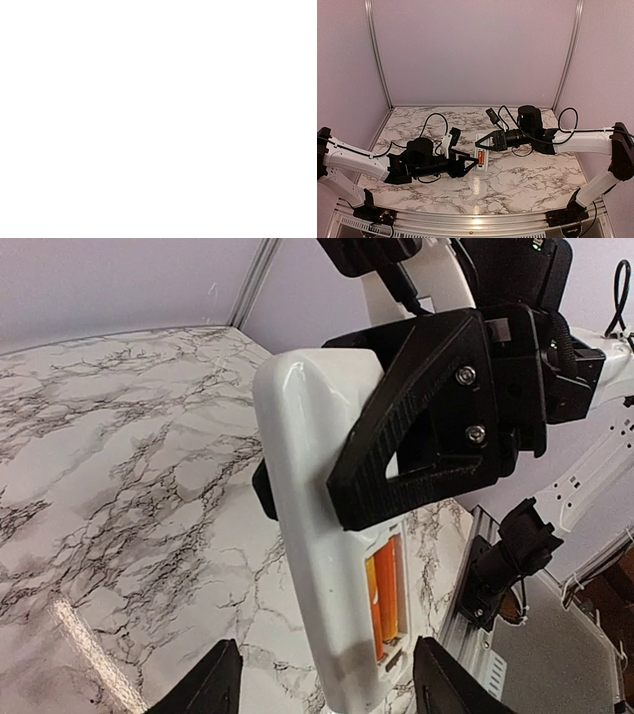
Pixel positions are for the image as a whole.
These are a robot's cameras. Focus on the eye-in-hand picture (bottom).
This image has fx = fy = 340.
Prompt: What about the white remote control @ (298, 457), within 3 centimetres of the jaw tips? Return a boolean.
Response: false

